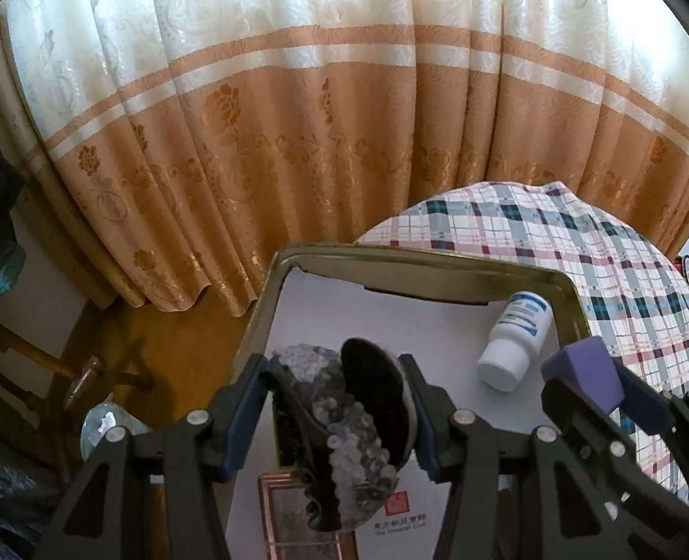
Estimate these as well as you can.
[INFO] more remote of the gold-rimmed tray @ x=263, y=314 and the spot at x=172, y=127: The spot at x=172, y=127
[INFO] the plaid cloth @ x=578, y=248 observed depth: 23 cm
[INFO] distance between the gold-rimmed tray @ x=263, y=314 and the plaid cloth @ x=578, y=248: 30 cm
